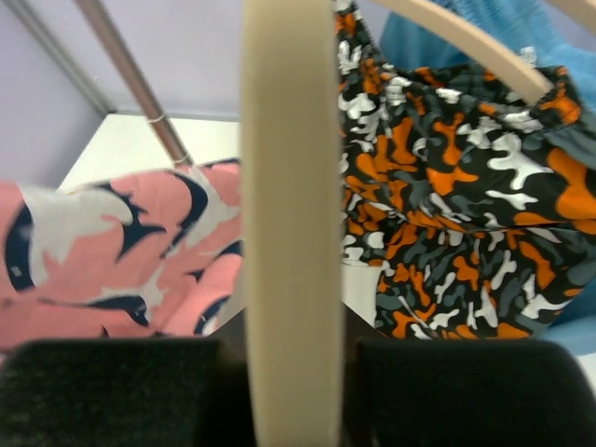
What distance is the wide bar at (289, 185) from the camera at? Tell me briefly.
It's 1.5 in away.
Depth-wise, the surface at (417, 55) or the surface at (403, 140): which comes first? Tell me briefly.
The surface at (403, 140) is closer to the camera.
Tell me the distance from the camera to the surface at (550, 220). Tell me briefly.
9.9 in from the camera.
